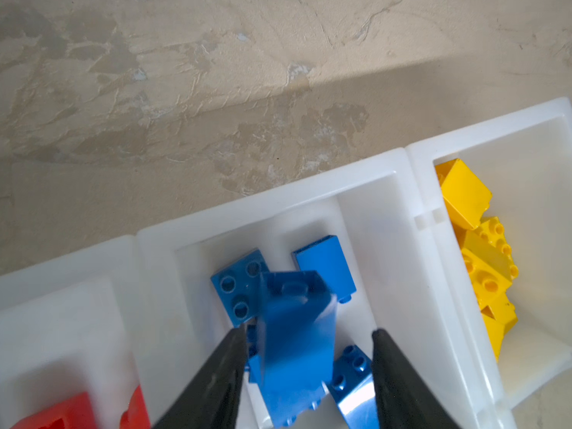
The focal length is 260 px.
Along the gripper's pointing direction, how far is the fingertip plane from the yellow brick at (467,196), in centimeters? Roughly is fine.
10 centimeters.
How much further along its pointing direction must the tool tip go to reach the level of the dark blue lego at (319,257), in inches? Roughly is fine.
3 inches.
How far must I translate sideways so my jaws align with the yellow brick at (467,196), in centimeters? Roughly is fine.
Right: 11 centimeters.
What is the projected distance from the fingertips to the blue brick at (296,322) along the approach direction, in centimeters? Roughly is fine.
3 centimeters.
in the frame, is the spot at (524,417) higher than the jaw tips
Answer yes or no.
No.
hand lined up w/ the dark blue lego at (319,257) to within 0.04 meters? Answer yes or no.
Yes.
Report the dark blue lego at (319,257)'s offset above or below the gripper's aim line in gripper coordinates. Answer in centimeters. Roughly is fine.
Down: 2 centimeters.
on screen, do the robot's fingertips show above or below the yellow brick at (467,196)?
Below.
